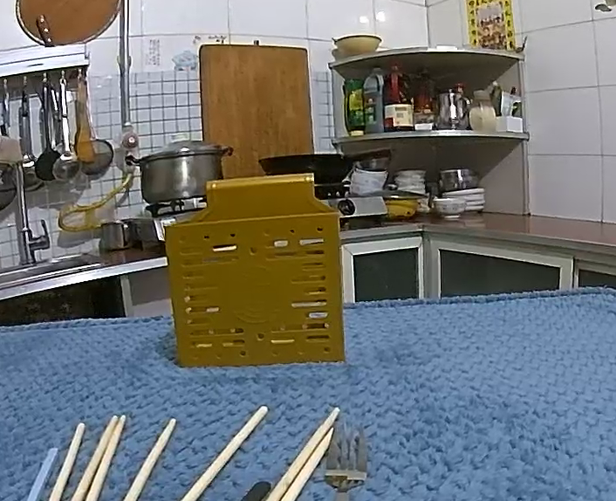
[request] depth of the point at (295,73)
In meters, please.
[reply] around 2.00 metres
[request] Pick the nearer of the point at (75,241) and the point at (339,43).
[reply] the point at (75,241)
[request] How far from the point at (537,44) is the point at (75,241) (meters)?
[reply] around 1.77 metres
